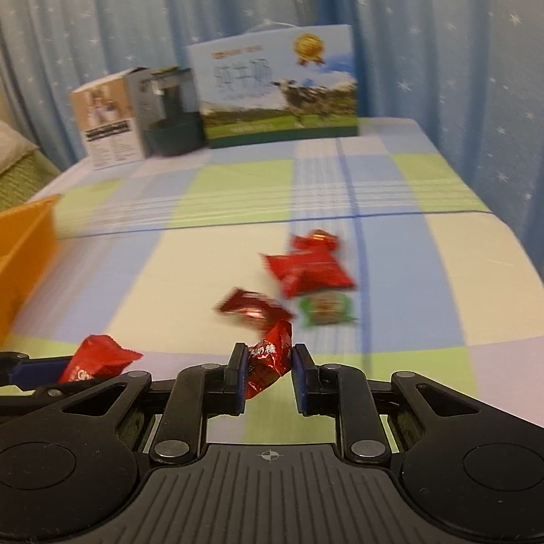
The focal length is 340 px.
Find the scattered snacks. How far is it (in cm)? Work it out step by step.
Pixel: (306, 271)
Edges: (306, 250), (313, 291)
Span in pixels = √((313 − 306)² + (291 − 250)²) = 42 px
Real span ≈ 3.3 cm
Distance from the camera = focal length × real span ÷ span in pixels = 340 × 3.3 ÷ 42 = 26.7 cm
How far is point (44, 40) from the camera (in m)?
0.863
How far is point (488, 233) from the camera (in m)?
0.294
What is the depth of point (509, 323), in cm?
21.2
